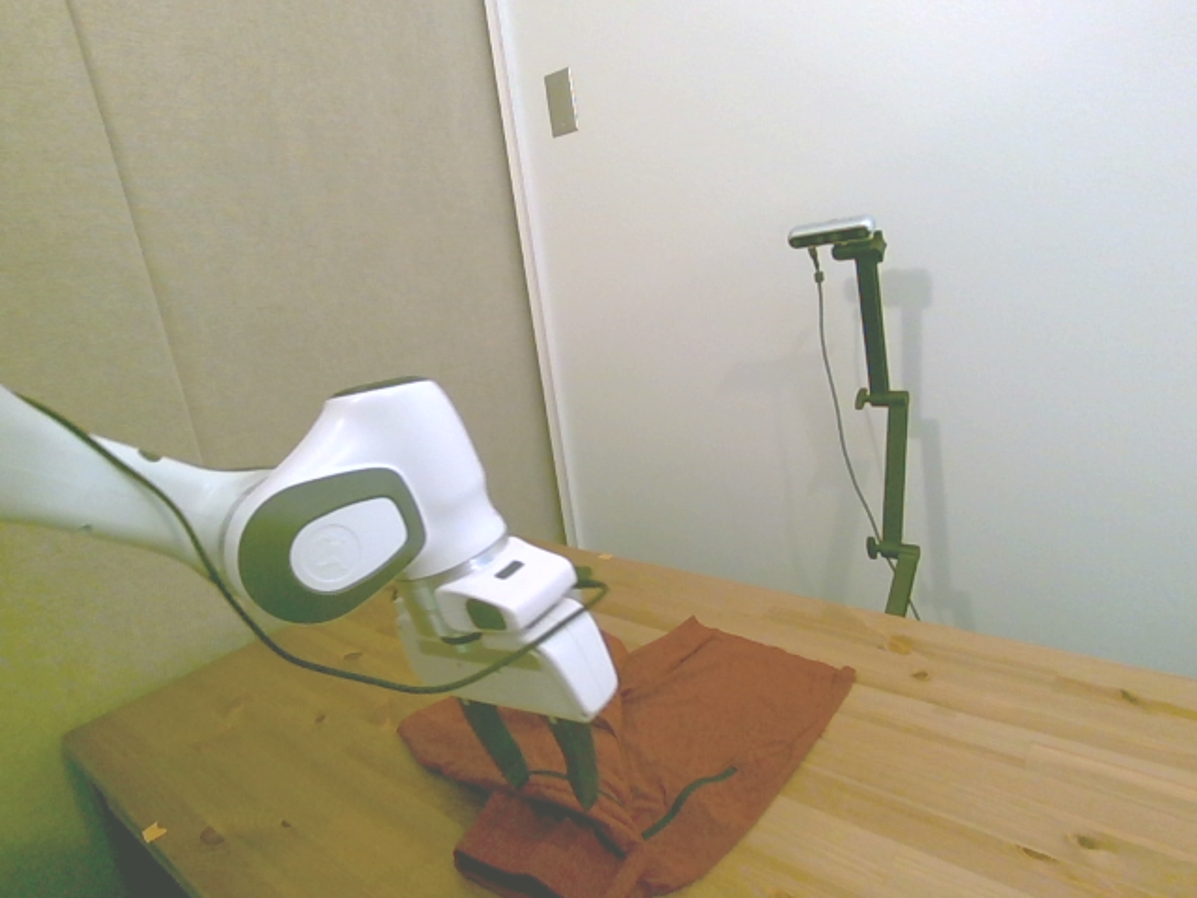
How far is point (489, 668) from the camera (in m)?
0.548
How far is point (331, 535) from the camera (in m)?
0.439
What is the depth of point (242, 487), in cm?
50.8
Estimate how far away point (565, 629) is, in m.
0.497
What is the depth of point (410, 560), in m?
0.479
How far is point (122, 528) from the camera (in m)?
0.473
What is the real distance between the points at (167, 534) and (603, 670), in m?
0.308
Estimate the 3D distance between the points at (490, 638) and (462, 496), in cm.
10.9
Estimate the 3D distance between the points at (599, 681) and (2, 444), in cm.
37.1
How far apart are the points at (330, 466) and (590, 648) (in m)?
0.210
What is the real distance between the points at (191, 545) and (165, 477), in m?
0.049
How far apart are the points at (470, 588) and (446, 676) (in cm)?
12.7
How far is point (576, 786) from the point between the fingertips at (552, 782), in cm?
4.6
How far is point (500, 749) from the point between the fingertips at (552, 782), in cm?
5.0
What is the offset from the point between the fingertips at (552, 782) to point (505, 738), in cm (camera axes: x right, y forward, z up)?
-4.0, 1.4, 3.1
